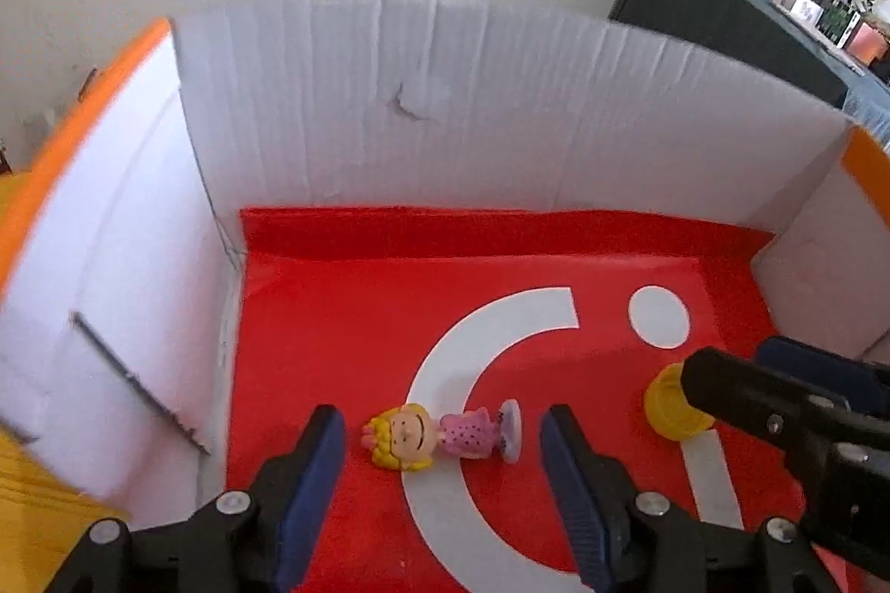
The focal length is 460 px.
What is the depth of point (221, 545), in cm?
6.0
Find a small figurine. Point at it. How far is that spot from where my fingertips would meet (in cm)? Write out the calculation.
Where the fingertips would meet: pixel (441, 418), depth ≈ 13.1 cm
Small figurine: pixel (401, 439), depth ≈ 13.4 cm
Forward = object depth - fingertip depth = 13.4 - 13.1 = 0.3 cm
Right of the fingertips ≈ -1.2 cm
Down from the fingertips ≈ 0.8 cm
Distance = √(forward² + right² + down²) = √(0.3² + (-1.2)² + 0.8²) = 1.5 cm
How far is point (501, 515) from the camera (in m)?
0.139
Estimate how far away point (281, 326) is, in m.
0.168
